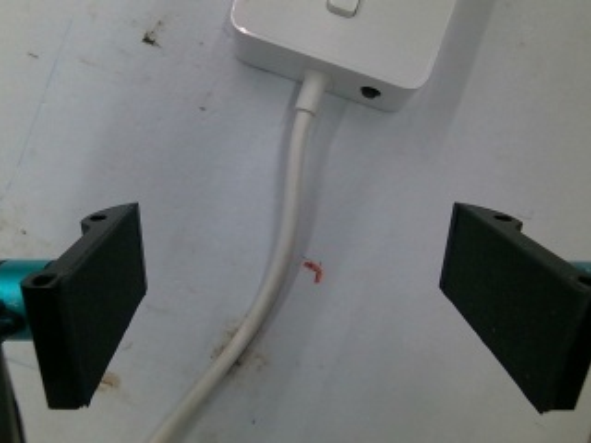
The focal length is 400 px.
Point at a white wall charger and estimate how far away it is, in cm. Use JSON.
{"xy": [366, 41], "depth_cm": 16.2}
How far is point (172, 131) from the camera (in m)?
0.193
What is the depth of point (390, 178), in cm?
18.9
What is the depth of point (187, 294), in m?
0.191
